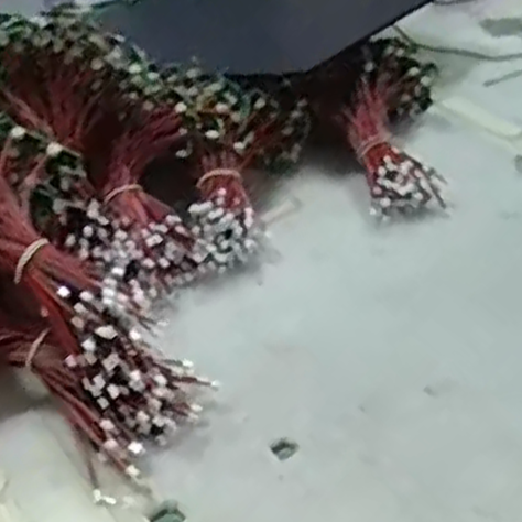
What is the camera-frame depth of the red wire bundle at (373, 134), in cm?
81.6
